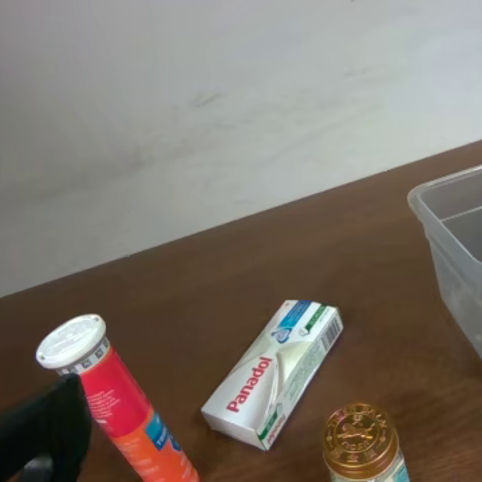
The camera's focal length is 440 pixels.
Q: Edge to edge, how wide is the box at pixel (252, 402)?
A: 5.2 centimetres
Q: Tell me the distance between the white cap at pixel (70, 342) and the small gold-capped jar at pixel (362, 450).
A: 14.7 centimetres
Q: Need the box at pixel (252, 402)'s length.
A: 11.7 centimetres
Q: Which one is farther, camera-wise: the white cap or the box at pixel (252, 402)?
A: the box
